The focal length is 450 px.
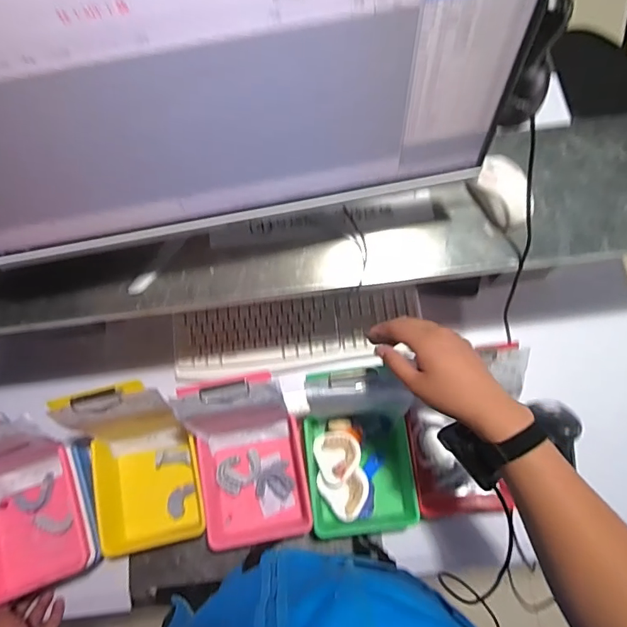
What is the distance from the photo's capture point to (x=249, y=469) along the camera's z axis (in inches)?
28.34

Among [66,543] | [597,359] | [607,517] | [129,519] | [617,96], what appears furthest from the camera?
[617,96]

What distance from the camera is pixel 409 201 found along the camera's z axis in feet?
1.933

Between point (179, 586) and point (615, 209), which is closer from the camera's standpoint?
point (615, 209)

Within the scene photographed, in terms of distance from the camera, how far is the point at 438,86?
388mm

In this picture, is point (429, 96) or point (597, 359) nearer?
point (429, 96)

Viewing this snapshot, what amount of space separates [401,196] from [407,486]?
17.00 inches

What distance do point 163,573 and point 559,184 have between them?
2.591ft

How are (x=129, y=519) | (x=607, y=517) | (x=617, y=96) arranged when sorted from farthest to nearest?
(x=617, y=96) → (x=129, y=519) → (x=607, y=517)

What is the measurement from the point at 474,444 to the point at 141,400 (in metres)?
0.416

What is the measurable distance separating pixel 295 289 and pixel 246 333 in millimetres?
224

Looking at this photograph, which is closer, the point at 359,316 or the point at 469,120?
the point at 469,120

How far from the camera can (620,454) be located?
0.784 meters

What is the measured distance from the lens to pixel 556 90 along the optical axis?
0.893 meters

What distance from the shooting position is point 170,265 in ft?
1.879

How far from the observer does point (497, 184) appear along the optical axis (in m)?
0.572

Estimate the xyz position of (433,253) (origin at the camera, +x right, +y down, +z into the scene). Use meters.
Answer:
(0.157, -0.079, 0.590)

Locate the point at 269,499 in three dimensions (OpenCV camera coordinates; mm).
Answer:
(-70, 292, 708)

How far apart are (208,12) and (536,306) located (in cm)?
72.0

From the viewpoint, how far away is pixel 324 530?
2.117ft

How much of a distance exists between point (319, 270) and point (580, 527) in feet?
1.242

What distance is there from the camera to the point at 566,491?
407 mm

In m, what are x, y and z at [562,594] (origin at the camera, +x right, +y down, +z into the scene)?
(0.221, 0.250, 0.401)
